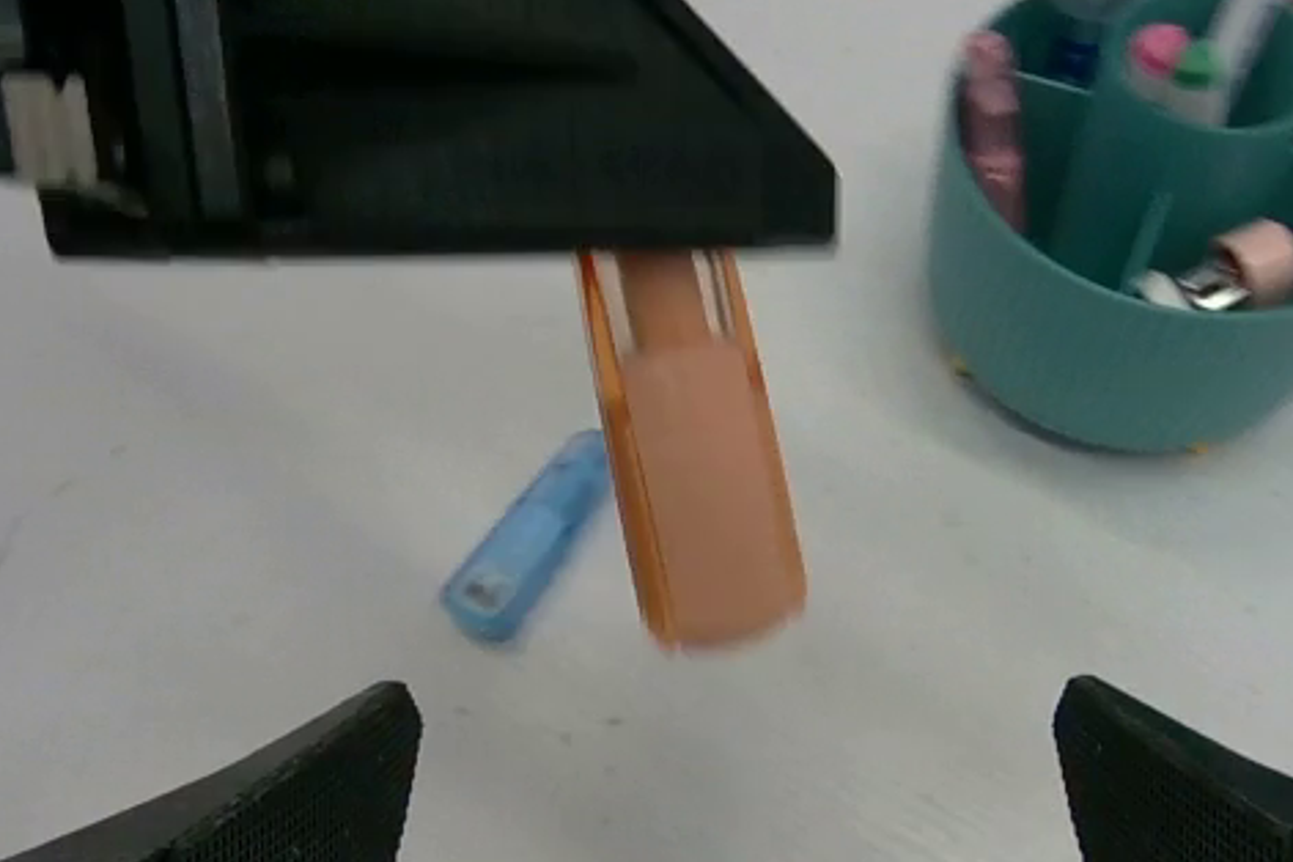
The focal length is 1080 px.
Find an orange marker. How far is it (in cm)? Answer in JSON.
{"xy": [701, 473], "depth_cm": 16.0}
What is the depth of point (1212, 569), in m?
0.364
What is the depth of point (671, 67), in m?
0.139
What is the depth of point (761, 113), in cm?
14.6
